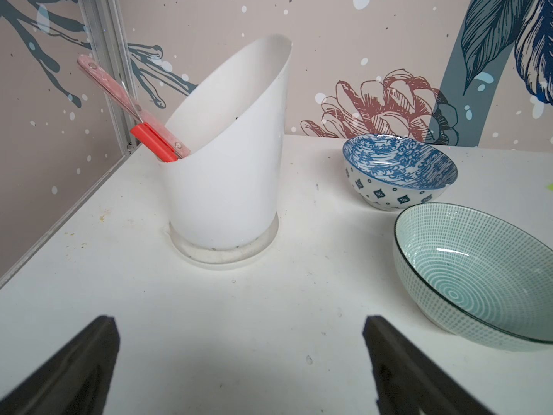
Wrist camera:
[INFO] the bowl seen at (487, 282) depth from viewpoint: 20.6 centimeters
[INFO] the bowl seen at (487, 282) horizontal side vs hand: right
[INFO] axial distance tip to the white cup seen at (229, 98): 20.4 centimeters
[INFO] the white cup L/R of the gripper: left
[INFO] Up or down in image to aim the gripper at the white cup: up
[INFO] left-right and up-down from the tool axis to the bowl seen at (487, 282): 19.5 centimeters right, then 7.3 centimeters down
